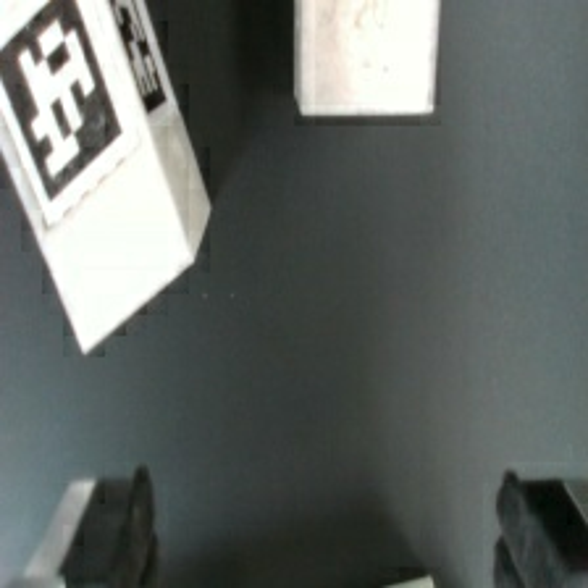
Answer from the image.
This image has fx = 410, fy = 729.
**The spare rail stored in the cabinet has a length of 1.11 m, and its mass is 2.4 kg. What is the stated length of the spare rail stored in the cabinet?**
1.11 m

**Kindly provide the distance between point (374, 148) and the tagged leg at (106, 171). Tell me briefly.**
Straight-line distance, point (374, 148) to the tagged leg at (106, 171): 7.5 centimetres.

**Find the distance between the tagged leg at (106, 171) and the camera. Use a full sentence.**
Along the camera's viewing axis, the tagged leg at (106, 171) is 9.0 centimetres out.

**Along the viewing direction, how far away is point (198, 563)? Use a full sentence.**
From where the picture was taken, point (198, 563) is about 14.9 centimetres away.

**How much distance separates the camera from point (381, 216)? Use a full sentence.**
The range from the camera to point (381, 216) is 13.0 centimetres.

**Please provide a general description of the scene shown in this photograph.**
The view shows a plain dark grey surface with white, block-like objects near its edges. The object at the upper left carries black-and-white square marker patterns, while another white object enters from the top. Dark gripper fingers are visible in the two lower corners.

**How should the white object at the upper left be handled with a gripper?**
It should be grasped gently by its opposite flat sides, avoiding scraping the printed markers.

